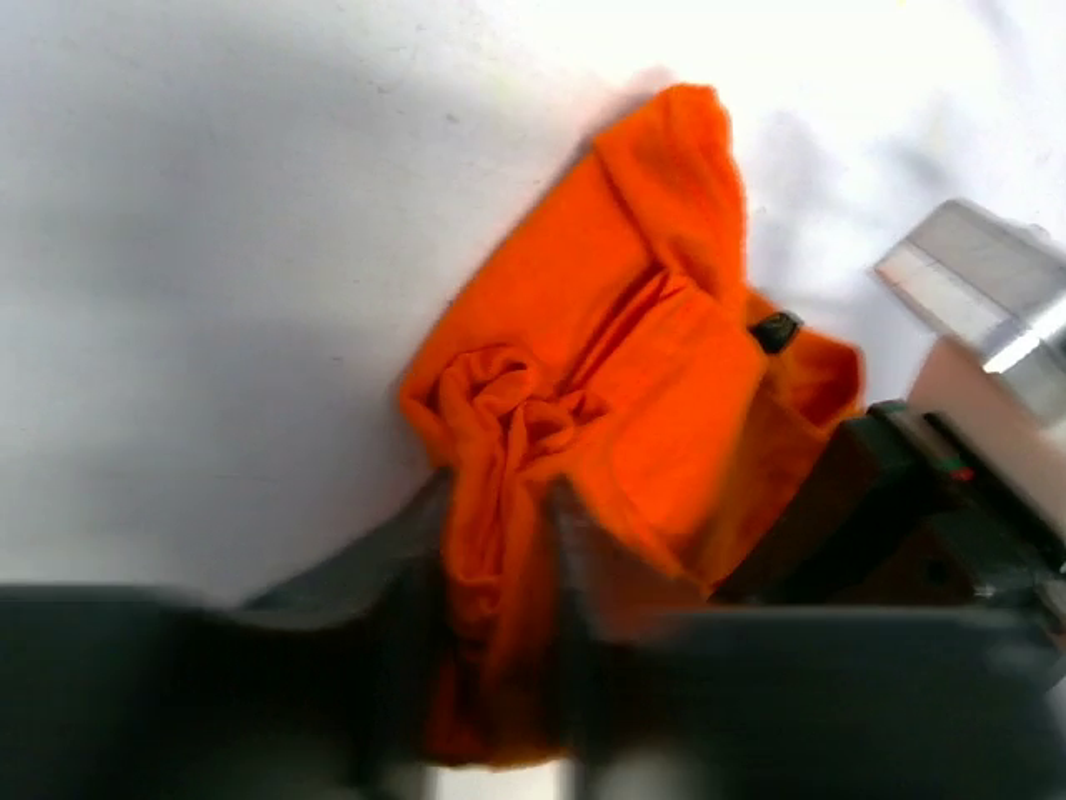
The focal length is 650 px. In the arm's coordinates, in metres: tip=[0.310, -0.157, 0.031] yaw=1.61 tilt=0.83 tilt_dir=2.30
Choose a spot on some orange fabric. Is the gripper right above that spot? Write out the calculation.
Orange fabric: at (597, 357)
Where the gripper would land: (504, 481)
Offset right in the image ≈ 0.037 m
Offset up in the image ≈ 0.021 m
Image right, in the arm's axes = (cos(yaw), sin(yaw)) = (cos(1.61), sin(1.61)) = (-0.039, 0.999)
Image up, in the arm's axes = (-sin(yaw), cos(yaw)) = (-0.999, -0.039)
Move = offset right · image right + offset up · image up = 0.037 · (-0.039, 0.999) + 0.021 · (-0.999, -0.039) = (-0.022, 0.036) m
Goal = tip + move = (0.310, -0.157) + (-0.022, 0.036) = (0.288, -0.121) m
Distance to move = √((-0.022)² + 0.036²) = 0.042 m
Lined up (within 0.02 m)? 0.042 ≥ 0.02, so no
